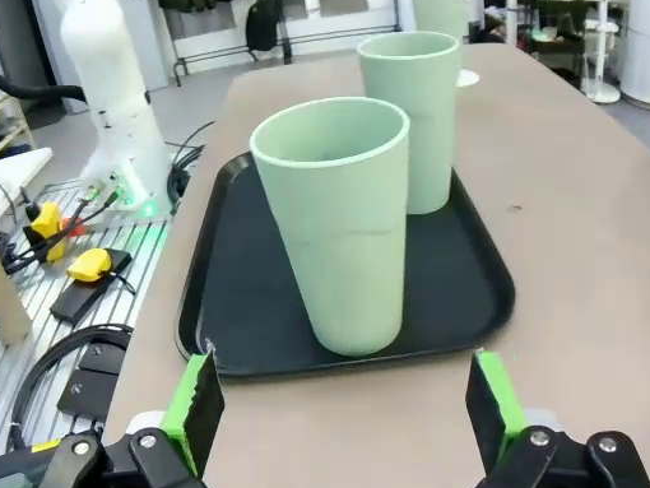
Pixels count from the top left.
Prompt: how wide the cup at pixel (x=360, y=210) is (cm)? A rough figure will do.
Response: 7

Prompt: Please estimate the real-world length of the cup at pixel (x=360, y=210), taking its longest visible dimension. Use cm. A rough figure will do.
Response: 17

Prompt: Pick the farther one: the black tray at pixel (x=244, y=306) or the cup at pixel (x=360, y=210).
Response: black tray

